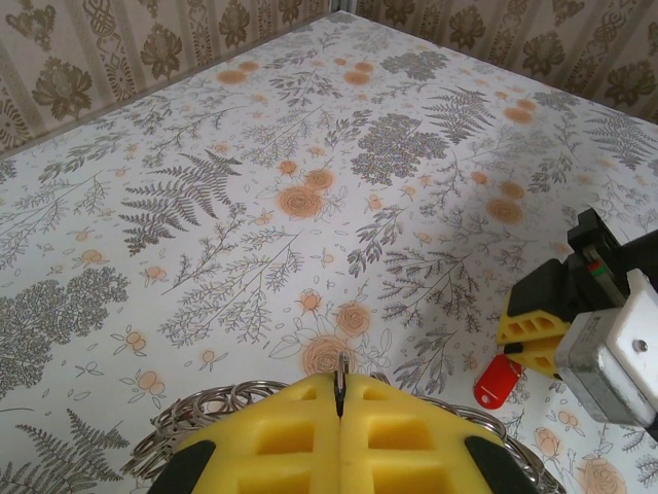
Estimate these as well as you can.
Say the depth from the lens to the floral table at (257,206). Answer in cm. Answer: 40.0 centimetres.
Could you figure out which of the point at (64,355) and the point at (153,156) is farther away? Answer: The point at (153,156).
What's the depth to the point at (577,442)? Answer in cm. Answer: 27.9 centimetres.
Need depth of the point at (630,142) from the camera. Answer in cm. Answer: 55.0 centimetres.
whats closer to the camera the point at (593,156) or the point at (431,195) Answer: The point at (431,195).
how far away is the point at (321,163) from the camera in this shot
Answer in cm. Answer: 45.5 centimetres.
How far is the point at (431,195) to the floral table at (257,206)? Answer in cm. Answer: 18.7 centimetres.
